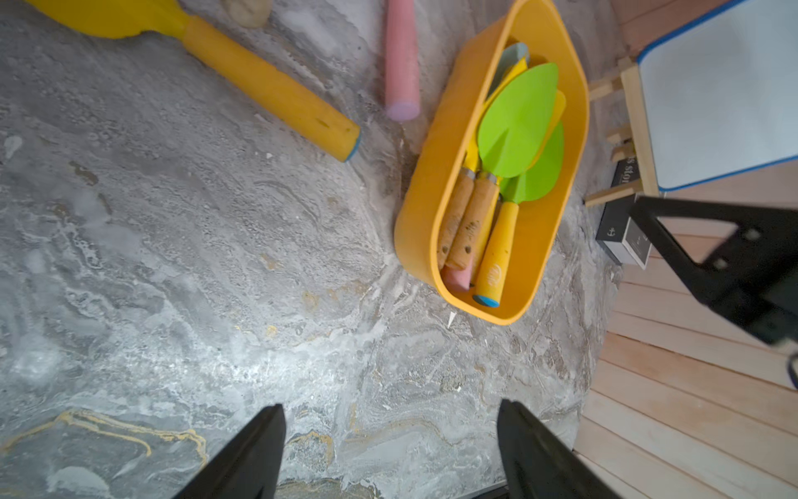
If the camera had to face the yellow-orange plastic storage box at <530, 25> squarely, which way would it rotate, left or right?
A) right
B) left
Answer: A
Which border of the frame, left or right, lies nearest the yellow shovel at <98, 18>?
A) left
B) right
Answer: A
To get the yellow shovel farther from the gripper, should someone slide it left or right in the camera image?
A) left
B) right
Answer: A
